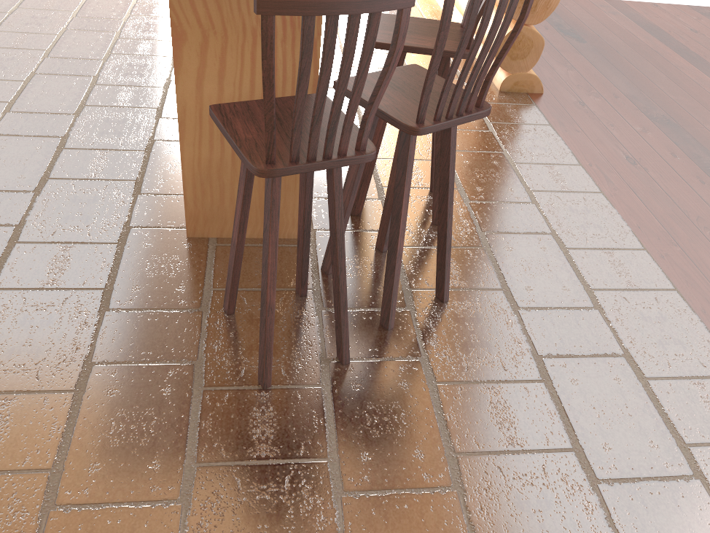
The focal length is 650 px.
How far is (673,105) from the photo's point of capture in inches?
183

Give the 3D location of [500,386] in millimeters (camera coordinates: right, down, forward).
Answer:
(527, 433, 2344)

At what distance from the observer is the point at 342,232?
2.06 metres

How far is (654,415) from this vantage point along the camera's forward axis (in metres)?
2.30

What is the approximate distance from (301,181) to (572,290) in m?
1.35

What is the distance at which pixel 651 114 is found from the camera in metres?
4.47

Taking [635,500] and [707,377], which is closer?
[635,500]

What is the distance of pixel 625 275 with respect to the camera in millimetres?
2950

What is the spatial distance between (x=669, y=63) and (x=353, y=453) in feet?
15.9

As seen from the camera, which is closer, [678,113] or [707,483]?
[707,483]

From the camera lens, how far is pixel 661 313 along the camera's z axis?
276 cm

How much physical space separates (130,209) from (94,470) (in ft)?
4.57

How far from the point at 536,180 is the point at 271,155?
7.32 ft

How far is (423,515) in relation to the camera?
1.91 m

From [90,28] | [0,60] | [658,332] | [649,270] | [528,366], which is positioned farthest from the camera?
[90,28]

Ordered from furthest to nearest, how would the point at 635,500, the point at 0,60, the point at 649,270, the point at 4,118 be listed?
1. the point at 0,60
2. the point at 4,118
3. the point at 649,270
4. the point at 635,500

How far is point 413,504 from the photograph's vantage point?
194cm

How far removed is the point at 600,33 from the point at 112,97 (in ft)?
14.2

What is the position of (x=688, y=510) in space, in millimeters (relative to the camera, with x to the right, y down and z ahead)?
(1037, 759, 2009)

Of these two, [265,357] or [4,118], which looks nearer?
[265,357]

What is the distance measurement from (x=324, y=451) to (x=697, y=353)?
158cm

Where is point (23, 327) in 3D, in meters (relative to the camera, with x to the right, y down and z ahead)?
(-1.20, 0.22, 2.35)

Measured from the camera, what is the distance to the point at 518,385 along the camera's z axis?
7.72 ft
